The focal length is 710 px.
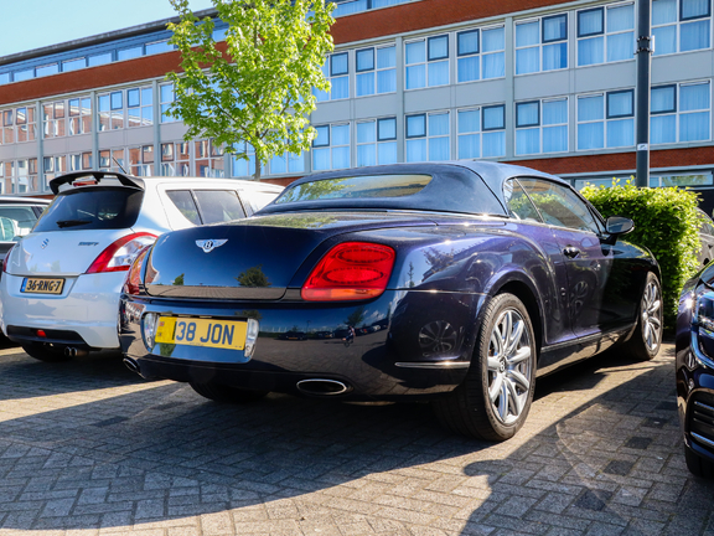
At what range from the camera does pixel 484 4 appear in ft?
96.4

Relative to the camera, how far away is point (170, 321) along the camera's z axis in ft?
11.6

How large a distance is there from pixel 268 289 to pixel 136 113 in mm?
39511

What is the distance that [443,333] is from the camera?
10.8ft

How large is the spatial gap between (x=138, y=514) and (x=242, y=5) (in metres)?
16.2

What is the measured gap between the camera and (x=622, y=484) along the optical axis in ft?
10.0

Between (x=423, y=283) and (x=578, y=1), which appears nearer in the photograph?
(x=423, y=283)

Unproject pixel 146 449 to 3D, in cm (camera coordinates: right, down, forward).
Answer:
(-109, 94, 372)

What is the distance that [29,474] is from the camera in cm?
336

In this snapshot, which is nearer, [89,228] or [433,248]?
[433,248]

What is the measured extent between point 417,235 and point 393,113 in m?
28.6

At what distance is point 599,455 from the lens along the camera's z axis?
3.44 metres

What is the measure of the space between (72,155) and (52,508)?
43.4 metres

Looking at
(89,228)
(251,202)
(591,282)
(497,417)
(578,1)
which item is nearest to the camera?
(497,417)

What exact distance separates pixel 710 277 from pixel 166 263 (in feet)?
8.27

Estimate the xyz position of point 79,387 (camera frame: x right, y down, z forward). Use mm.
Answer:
(-2084, 900, 5397)

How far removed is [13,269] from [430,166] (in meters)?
3.62

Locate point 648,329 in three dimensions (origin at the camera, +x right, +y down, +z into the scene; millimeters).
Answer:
(2359, 496, 5757)

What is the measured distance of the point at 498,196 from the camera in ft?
13.8

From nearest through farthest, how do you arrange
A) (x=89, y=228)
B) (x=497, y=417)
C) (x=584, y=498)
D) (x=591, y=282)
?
(x=584, y=498) < (x=497, y=417) < (x=591, y=282) < (x=89, y=228)

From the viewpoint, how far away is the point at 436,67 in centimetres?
3046

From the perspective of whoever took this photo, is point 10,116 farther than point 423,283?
Yes

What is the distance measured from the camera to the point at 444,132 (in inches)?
1187
